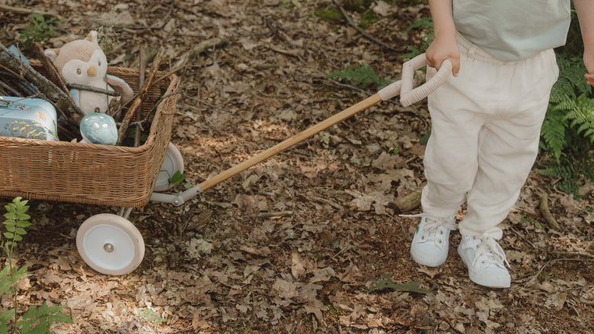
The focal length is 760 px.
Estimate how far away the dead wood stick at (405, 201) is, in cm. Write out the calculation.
Edges: (388, 206), (422, 193)
Actual size: about 18.7 cm
Size in the image = sqrt((422 - 388)^2 + (206 - 193)^2) = 36 px
Distance = focal length * actual size / size in the image = 760 * 18.7 / 36 = 394.8 cm
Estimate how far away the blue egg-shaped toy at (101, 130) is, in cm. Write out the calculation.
Edges: (79, 128), (117, 128)
Actual size: about 16.0 cm
Size in the image = 117 - 79 = 38 px
Distance = focal length * actual size / size in the image = 760 * 16.0 / 38 = 320.0 cm
